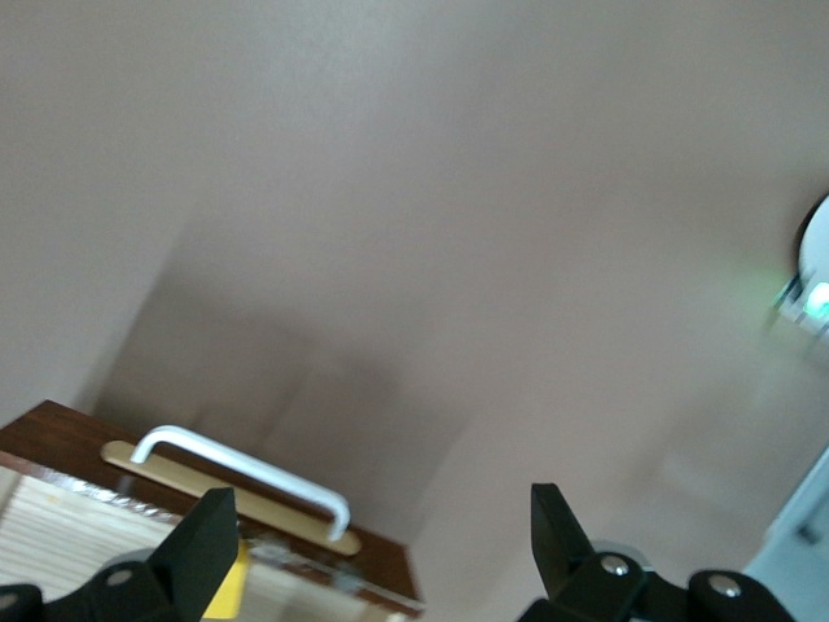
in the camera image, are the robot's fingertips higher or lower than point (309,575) In the camera image, the robot's fingertips appear higher than point (309,575).
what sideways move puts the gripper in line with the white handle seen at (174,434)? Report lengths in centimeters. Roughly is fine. That's 16 cm left.
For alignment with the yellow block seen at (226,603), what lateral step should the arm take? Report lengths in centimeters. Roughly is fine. 13 cm left, approximately.
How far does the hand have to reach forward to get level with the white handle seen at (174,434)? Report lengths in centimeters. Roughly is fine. Roughly 19 cm ahead of the tips.
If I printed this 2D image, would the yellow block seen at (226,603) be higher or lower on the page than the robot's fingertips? In the 2D image, the yellow block seen at (226,603) appears lower than the robot's fingertips.
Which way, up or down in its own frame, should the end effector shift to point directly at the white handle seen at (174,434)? Move the gripper down.
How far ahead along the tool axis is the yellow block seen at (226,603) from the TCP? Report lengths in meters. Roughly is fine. Approximately 0.19 m.
